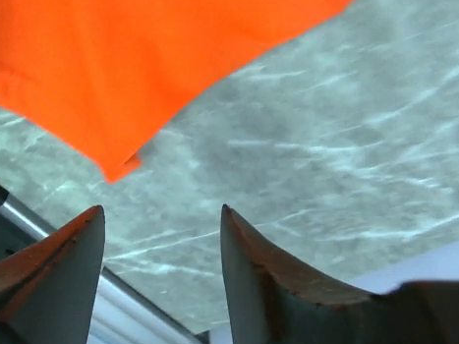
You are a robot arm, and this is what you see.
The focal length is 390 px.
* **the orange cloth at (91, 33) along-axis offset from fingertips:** 85 mm
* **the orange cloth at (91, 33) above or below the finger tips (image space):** above
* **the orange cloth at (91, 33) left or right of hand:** left
